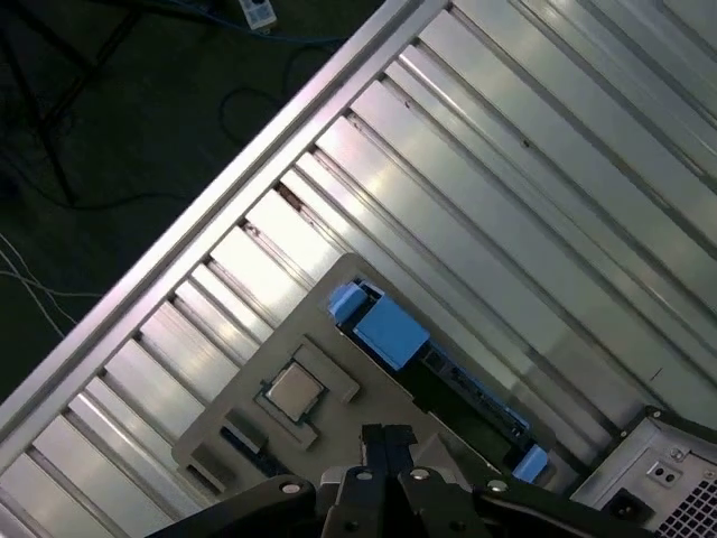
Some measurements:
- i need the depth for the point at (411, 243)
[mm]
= 352
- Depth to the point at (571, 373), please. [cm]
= 34.8
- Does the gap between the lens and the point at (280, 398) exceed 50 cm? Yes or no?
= no
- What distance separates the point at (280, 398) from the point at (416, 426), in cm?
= 10.4
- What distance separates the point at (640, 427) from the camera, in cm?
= 33.7
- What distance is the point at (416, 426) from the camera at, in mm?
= 336
